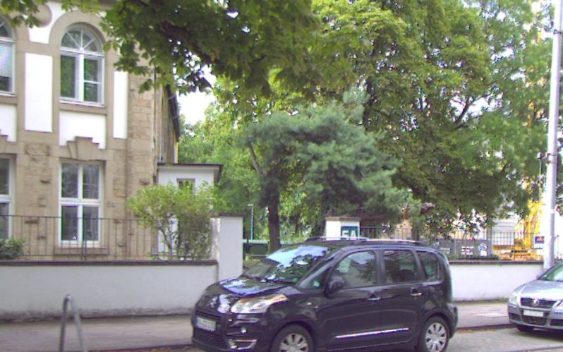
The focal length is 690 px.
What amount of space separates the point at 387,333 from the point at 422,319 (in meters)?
0.74

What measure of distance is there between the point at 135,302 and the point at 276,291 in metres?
4.97

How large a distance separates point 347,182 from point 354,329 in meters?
12.6

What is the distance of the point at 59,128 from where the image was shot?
1818 cm

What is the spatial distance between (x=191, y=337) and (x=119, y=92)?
11696mm

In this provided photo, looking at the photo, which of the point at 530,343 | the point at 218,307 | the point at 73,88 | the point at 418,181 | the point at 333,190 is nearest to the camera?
the point at 218,307

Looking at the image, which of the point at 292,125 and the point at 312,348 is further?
the point at 292,125

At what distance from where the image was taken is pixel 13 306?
1136cm

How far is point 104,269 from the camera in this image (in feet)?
40.4

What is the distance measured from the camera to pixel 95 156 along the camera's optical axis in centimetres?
1888

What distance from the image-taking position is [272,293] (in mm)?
8527

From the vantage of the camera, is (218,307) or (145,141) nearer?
(218,307)

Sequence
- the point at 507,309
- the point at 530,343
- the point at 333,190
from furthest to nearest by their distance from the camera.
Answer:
the point at 333,190, the point at 507,309, the point at 530,343

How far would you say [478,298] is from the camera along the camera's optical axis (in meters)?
16.9

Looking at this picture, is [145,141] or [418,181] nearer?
[145,141]

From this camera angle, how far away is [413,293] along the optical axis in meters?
9.82

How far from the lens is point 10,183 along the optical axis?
1741cm

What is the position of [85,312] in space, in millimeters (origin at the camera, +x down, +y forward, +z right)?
(2329, 12046, -3515)

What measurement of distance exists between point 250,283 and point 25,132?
36.4 feet

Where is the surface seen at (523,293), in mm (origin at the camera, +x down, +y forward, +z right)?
(2041, 12674, 4344)

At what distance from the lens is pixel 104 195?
18717 mm

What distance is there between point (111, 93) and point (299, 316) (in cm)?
1197

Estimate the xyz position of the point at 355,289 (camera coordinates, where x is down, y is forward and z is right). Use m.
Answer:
(1.44, 9.13, 0.97)
